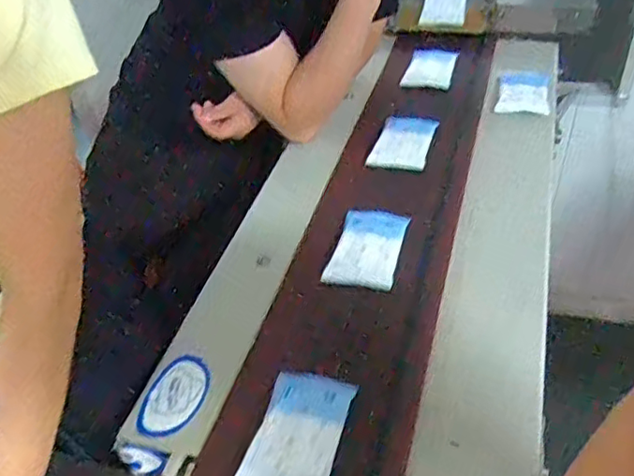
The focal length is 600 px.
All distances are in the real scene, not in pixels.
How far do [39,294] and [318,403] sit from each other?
0.279m

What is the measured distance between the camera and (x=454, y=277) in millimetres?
732

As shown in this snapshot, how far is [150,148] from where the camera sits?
98.9 centimetres

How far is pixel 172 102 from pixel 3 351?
1.758 ft

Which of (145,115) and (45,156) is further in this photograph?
(145,115)

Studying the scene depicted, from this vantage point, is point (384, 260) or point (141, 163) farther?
point (141, 163)

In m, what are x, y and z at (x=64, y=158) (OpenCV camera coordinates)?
(-0.207, -0.065, 0.502)

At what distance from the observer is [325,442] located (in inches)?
22.99

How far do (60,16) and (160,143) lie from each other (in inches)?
21.67

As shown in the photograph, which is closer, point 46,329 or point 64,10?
point 64,10

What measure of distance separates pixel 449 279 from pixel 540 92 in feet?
1.533

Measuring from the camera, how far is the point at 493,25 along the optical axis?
125.6 centimetres

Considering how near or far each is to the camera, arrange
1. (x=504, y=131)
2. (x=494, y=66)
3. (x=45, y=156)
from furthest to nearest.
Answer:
(x=494, y=66) > (x=504, y=131) > (x=45, y=156)

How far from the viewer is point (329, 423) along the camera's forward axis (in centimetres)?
59.5

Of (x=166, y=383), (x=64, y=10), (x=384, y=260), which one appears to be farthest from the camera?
(x=384, y=260)

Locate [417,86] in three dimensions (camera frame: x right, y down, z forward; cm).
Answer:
(18.3, -27.6, 109.3)

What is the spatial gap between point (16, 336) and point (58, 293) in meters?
0.047

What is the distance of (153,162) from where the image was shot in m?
0.999

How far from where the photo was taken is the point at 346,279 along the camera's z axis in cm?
74.8

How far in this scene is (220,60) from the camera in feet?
3.018

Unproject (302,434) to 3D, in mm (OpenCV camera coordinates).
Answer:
(-13, 191, 589)

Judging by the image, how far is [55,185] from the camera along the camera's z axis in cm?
50.5

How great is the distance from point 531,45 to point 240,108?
1.972ft
